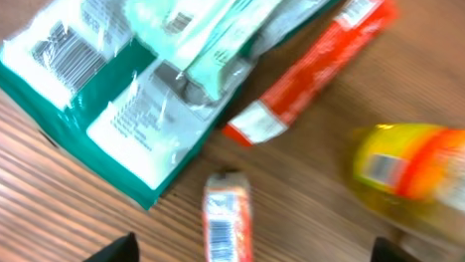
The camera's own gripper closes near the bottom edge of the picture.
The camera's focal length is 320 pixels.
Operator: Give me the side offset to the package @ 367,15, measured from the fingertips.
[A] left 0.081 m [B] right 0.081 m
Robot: B
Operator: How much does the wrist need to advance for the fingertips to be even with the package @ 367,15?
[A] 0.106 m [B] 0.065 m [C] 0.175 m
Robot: C
